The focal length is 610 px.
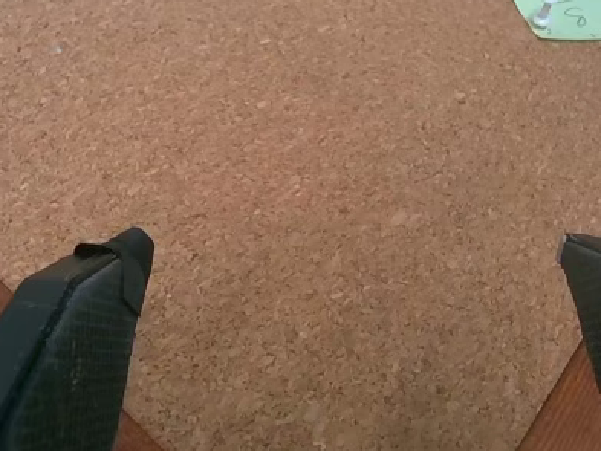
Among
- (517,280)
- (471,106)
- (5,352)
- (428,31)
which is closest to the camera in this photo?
(5,352)

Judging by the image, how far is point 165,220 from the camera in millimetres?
174

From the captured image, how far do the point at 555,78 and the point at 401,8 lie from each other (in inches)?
2.73

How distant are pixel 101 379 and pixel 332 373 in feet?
0.261

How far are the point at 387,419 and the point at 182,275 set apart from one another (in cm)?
6.5

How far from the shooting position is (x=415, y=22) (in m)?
0.245

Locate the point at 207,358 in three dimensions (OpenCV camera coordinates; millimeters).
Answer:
(-23, 33, 151)

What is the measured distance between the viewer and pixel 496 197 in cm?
19.3

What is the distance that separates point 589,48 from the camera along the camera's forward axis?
249mm

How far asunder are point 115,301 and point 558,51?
22.2 cm

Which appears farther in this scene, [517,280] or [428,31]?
[428,31]

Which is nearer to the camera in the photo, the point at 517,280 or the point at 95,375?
the point at 95,375

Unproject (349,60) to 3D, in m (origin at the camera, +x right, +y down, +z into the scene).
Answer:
(0.019, -0.063, 0.225)

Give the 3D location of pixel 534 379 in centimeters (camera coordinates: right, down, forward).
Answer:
(6.1, 4.1, 15.8)

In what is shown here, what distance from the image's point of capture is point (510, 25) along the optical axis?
0.826 feet

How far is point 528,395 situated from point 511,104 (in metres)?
0.112

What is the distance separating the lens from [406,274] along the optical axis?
172 mm

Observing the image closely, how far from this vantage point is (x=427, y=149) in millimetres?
202

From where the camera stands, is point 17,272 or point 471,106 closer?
point 17,272

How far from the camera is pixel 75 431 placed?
74 mm

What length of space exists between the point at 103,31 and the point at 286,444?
162 mm

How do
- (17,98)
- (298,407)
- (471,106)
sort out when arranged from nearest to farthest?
(298,407) → (17,98) → (471,106)

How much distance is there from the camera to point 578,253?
0.094 m
